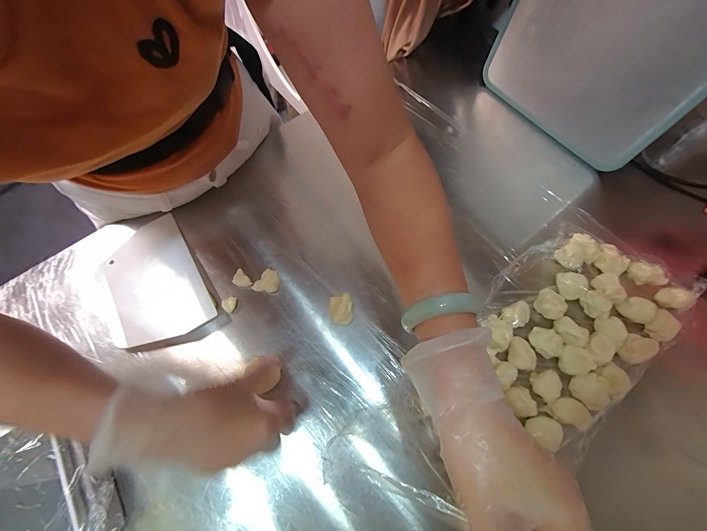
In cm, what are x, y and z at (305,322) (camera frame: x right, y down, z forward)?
(-6.5, 7.6, 40.7)

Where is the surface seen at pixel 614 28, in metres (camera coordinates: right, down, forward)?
(0.338, -0.307, 0.394)

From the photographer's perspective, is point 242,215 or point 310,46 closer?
point 310,46

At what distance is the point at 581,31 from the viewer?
0.423 meters

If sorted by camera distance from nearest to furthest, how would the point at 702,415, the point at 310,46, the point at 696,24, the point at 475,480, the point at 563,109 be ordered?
the point at 475,480
the point at 310,46
the point at 696,24
the point at 702,415
the point at 563,109

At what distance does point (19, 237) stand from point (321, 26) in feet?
6.723

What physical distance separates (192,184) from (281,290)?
0.189 metres

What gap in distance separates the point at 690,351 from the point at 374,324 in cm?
42.3

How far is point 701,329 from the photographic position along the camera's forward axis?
0.411m

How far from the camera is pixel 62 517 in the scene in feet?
0.942

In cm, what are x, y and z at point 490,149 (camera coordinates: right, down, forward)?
(28.4, -24.1, 63.2)

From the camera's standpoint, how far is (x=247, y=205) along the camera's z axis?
1.558ft

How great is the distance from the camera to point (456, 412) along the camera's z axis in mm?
185

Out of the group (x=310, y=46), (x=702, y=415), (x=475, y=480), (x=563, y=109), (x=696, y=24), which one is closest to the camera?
(x=475, y=480)

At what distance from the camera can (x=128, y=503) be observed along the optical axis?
33.1 cm

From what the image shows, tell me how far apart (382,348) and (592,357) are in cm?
25.3

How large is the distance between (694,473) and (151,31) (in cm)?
66.1

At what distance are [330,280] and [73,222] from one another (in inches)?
73.29

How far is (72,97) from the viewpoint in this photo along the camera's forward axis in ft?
0.601

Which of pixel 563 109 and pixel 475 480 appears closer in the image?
pixel 475 480

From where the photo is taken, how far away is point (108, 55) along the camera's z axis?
0.178 meters

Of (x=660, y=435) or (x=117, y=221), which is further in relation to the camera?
(x=117, y=221)

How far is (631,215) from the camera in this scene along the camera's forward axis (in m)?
0.547
